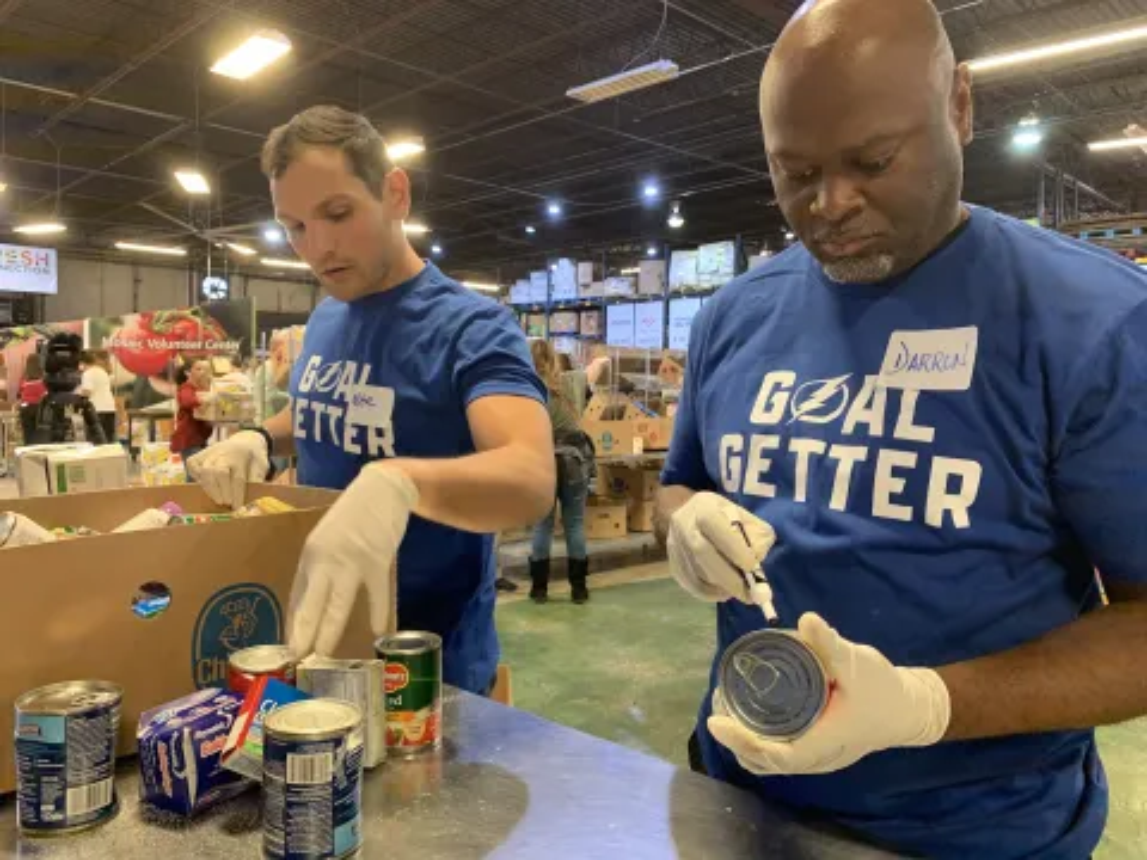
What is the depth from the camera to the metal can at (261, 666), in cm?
99.7
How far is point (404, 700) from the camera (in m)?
1.057
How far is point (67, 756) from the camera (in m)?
0.859
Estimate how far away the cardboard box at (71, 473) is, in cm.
163.6
